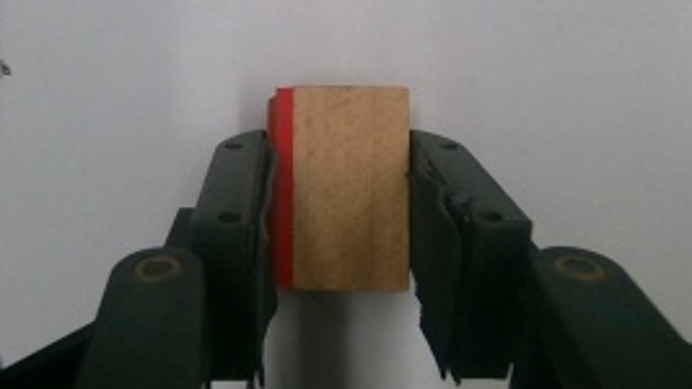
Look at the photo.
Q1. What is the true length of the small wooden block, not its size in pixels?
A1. ~3.0 cm

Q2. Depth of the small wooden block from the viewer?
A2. ~8.2 cm

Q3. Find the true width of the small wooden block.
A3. ~1.9 cm

